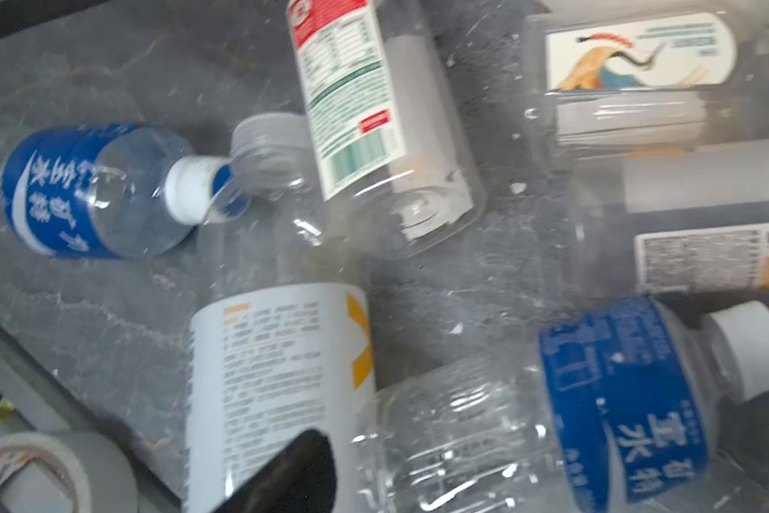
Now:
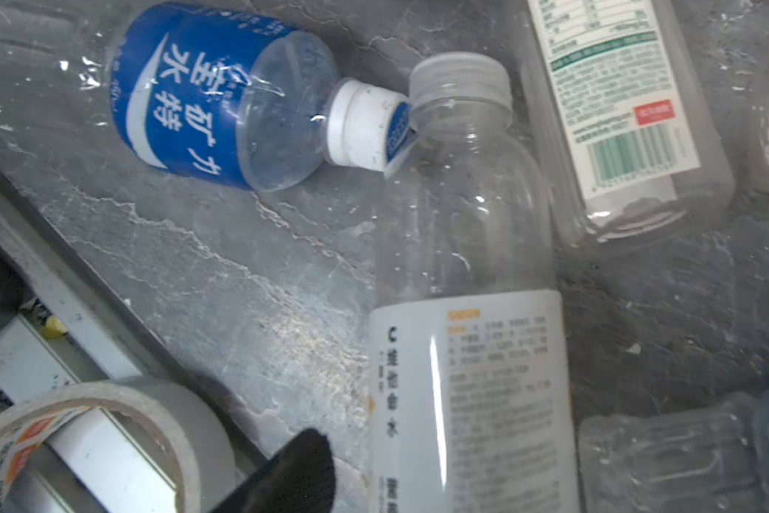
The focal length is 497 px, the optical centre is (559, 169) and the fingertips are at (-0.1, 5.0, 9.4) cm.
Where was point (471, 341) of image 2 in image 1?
[241, 328]
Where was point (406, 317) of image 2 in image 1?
[199, 321]
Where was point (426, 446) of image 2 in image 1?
[206, 415]
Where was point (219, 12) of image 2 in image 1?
[79, 127]
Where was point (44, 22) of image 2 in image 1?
out of view
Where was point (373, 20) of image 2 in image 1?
[236, 108]
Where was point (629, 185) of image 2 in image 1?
[354, 181]
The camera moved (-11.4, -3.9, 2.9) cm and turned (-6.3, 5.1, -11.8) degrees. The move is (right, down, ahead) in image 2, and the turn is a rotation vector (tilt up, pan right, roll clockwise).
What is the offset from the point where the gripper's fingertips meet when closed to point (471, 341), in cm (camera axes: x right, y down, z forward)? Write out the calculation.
In image 1: (241, 328)
Lens distortion: small
With the camera's turn undone = (241, 328) rotated by (6.3, -5.1, 11.8) degrees = (161, 203)
Disparity in x = 161 - 471 = -310 px
Pixels from centre = 161 - 559 = -398 px
Depth = (focal length · move right - pixels from centre · move ahead) / disparity = (497 · (-11.4) - (-398) · 2.9) / (-310) = (-5665.8 - (-1154.2)) / (-310) = -4511.6 / (-310) = 14.6 cm
Right of the camera ≈ -2.5 cm
Down from the camera ≈ 4.7 cm
Offset = (right, down, depth) - fingertips = (-2.5, 4.7, 14.6) - (-0.1, 5.0, 9.4) = (-2.4, -0.3, 5.2) cm
Is that point where the fingertips would close? no
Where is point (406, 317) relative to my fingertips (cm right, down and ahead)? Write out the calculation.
In image 1: (199, 321)
Lens distortion: small
With the camera's turn undone = (199, 321) rotated by (6.3, -5.1, 11.8) degrees = (115, 188)
Disparity in x = 115 - 406 = -291 px
Pixels from centre = 115 - 559 = -444 px
Depth = (focal length · move right - pixels from centre · move ahead) / disparity = (497 · (-11.4) - (-444) · 2.9) / (-291) = (-5665.8 - (-1287.6)) / (-291) = -4378.2 / (-291) = 15.0 cm
Right of the camera ≈ -4.6 cm
Down from the camera ≈ 4.2 cm
Offset = (right, down, depth) - fingertips = (-4.6, 4.2, 15.0) - (-0.1, 5.0, 9.4) = (-4.5, -0.8, 5.6) cm
Is that point where the fingertips would close? no
